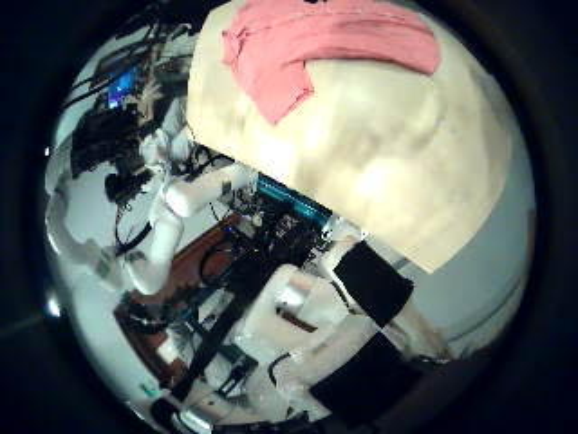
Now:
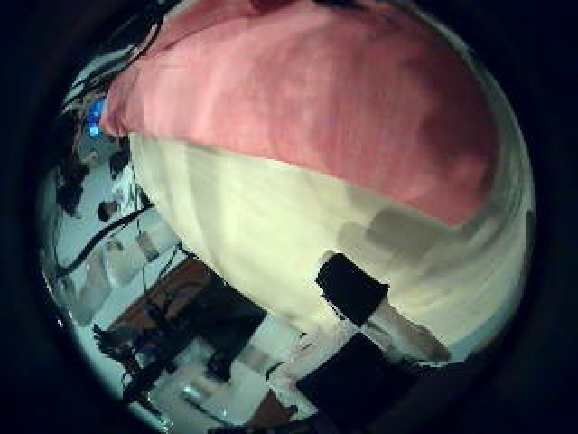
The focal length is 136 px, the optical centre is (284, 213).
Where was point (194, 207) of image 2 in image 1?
[316, 130]
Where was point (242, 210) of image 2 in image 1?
[360, 127]
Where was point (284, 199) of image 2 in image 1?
[381, 123]
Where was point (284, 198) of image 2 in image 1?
[381, 122]
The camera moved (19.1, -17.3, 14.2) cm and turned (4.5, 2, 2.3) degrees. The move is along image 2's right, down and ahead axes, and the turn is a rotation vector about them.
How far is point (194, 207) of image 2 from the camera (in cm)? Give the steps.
Match in image 1: (316, 130)
Lens distortion: too large to triangulate
Estimated depth ≈ 17.5 cm
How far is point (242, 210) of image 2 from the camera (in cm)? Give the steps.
Match in image 1: (360, 127)
Lens distortion: too large to triangulate
Estimated depth ≈ 12.2 cm
